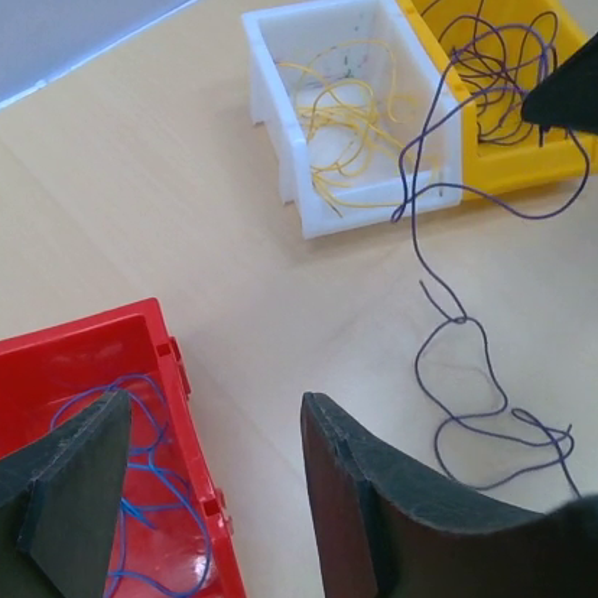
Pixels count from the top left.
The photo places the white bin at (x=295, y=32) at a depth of 17 inches.
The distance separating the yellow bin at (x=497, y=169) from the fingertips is 14 inches.
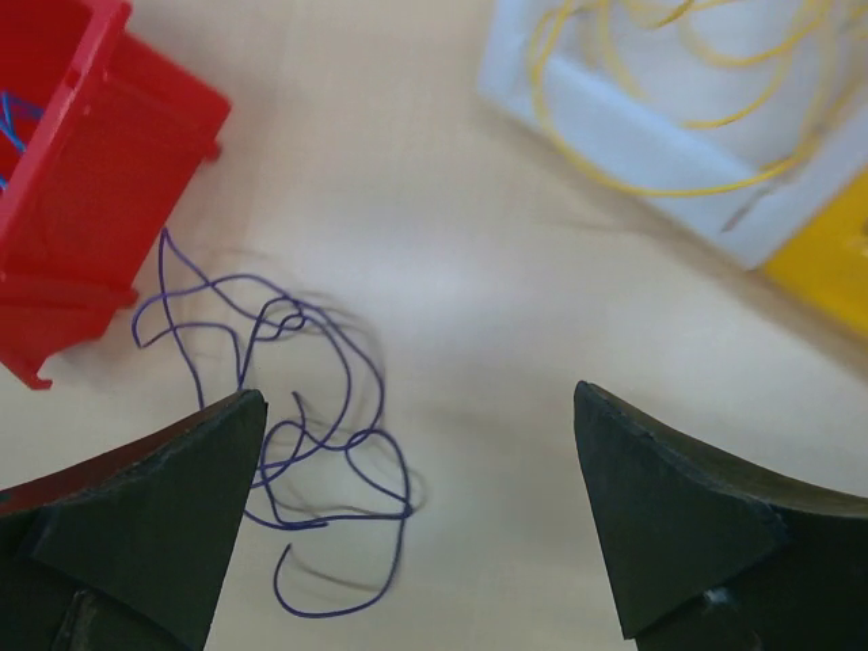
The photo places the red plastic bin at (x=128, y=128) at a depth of 9 inches.
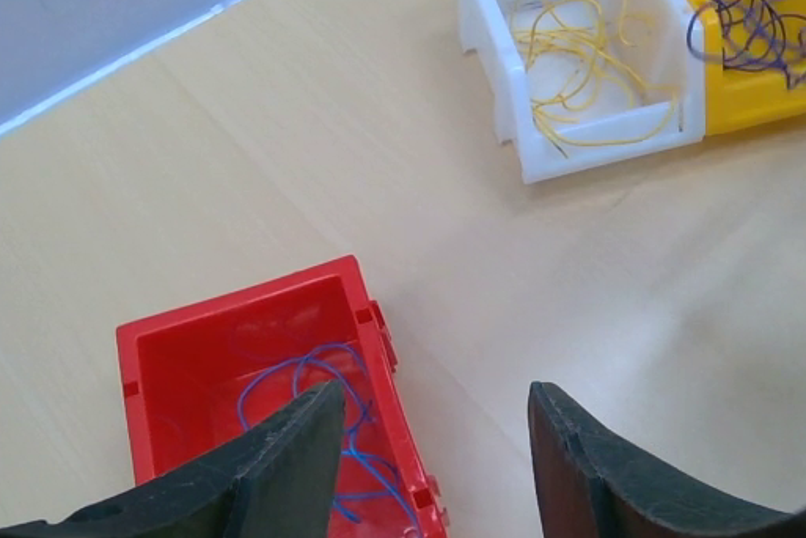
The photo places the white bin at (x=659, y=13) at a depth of 15 inches.
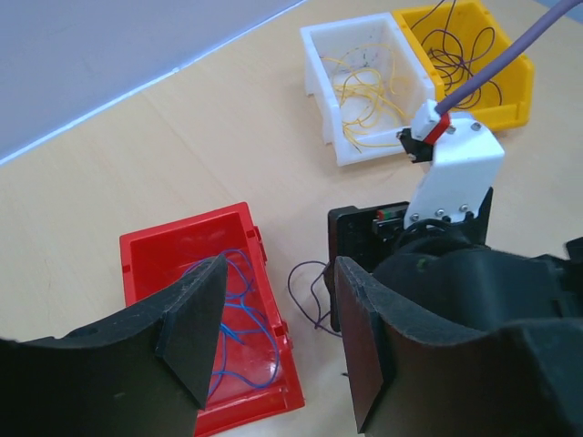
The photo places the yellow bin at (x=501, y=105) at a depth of 18 inches.
